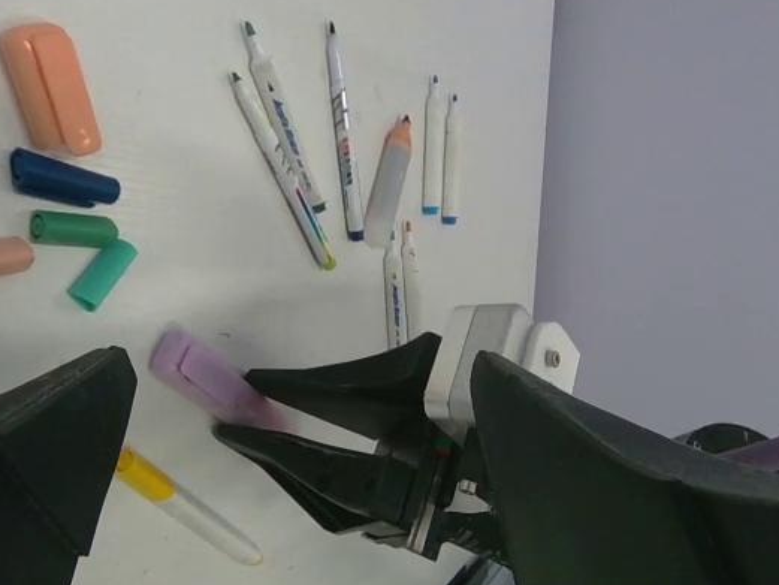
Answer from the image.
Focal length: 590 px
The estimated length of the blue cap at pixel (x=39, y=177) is 0.04 m.
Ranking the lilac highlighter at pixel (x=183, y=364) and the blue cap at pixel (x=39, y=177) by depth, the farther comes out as the lilac highlighter.
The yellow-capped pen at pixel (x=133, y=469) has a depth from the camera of 0.25 m.
